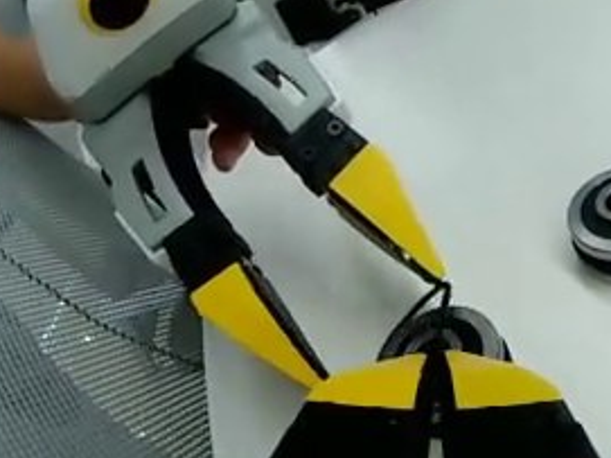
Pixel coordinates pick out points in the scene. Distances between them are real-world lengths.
[request] Quick check: how far is the spot at (431, 111) from the spot at (131, 161)? Round it.
[reply] roughly 20 cm
[request] Say which is nearer to the lens: the spot at (431, 111) or the spot at (131, 161).
[reply] the spot at (131, 161)
[request] Quick check: how far is the spot at (237, 418) from the spot at (352, 267)? Round it.
[reply] roughly 9 cm
[request] Is the camera closer to the spot at (512, 316) than to the spot at (440, 156)?
[reply] yes
[request] Estimate the true distance between the spot at (512, 316) and the spot at (440, 156). Round it.
[reply] roughly 12 cm
[request] How far is the spot at (237, 418) from me, looking through this camera? Round it.
[reply] roughly 20 cm
[request] Check whether the spot at (452, 251) lies at a greater depth than the spot at (352, 267).
[reply] no
